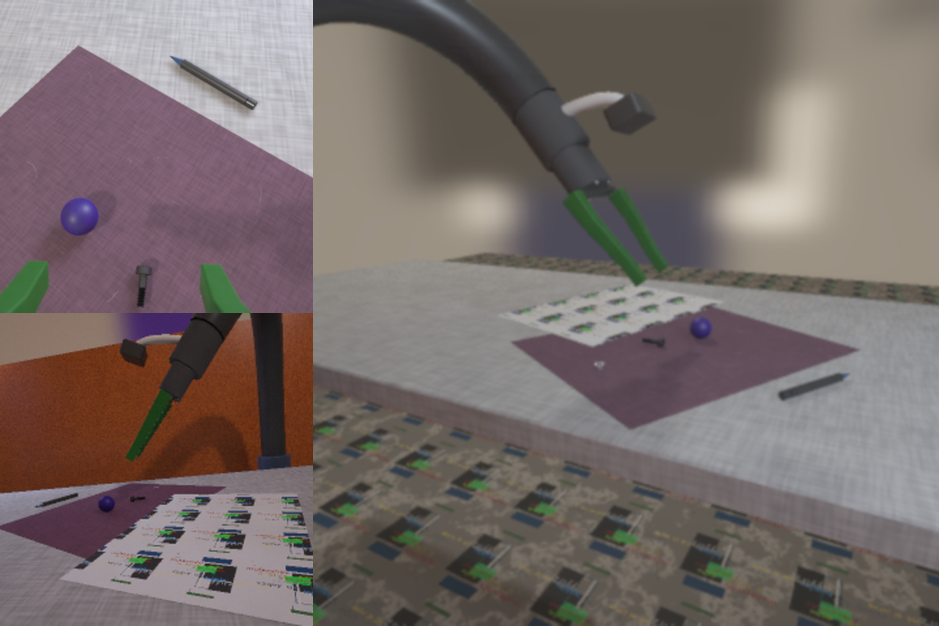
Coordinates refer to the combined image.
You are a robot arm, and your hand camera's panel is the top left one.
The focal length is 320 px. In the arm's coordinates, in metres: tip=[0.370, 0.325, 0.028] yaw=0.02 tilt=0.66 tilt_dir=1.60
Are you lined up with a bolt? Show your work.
Bolt: at (142, 283)
Where the gripper would land if it went straight down: (131, 289)
Gap right in the image ≈ 0.008 m
Gap up in the image ≈ 0.004 m
Image right, in the arm's axes = (cos(yaw), sin(yaw)) = (cos(0.02), sin(0.02)) = (1.000, 0.020)
Image up, in the arm's axes = (-sin(yaw), cos(yaw)) = (-0.020, 1.000)
Move = gap right × image right + gap up × image up = 0.008 × (1.000, 0.020) + 0.004 × (-0.020, 1.000) = (0.008, 0.004) m
New position = tip + move = (0.370, 0.325) + (0.008, 0.004) = (0.378, 0.329) m
Distance to move = √(0.008² + 0.004²) = 0.009 m
Lined up (within 0.02 m)? 0.009 < 0.02, so yes
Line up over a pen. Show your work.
Pen: at (215, 83)
Where the gripper would land if it went straight down: (131, 289)
Gap right in the image ≈ 0.072 m
Gap up in the image ≈ 0.182 m
Image right, in the arm's axes = (cos(yaw), sin(yaw)) = (cos(0.02), sin(0.02)) = (1.000, 0.020)
Image up, in the arm's axes = (-sin(yaw), cos(yaw)) = (-0.020, 1.000)
Move = gap right × image right + gap up × image up = 0.072 × (1.000, 0.020) + 0.182 × (-0.020, 1.000) = (0.068, 0.183) m
New position = tip + move = (0.370, 0.325) + (0.068, 0.183) = (0.438, 0.508) m
Distance to move = √(0.068² + 0.183²) = 0.195 m
Lined up before the move (within 0.02 m)? 0.195 ≥ 0.02, so no
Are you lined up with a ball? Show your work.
Ball: at (79, 217)
Where the gripper would land if it went straight down: (131, 289)
Gap right in the image ≈ -0.037 m
Gap up in the image ≈ 0.045 m
Image right, in the arm's axes = (cos(yaw), sin(yaw)) = (cos(0.02), sin(0.02)) = (1.000, 0.020)
Image up, in the arm's axes = (-sin(yaw), cos(yaw)) = (-0.020, 1.000)
Move = gap right × image right + gap up × image up = -0.037 × (1.000, 0.020) + 0.045 × (-0.020, 1.000) = (-0.038, 0.044) m
New position = tip + move = (0.370, 0.325) + (-0.038, 0.044) = (0.332, 0.369) m
Distance to move = √((-0.038)² + 0.044²) = 0.058 m
Lined up (within 0.02 m)? 0.058 ≥ 0.02, so no
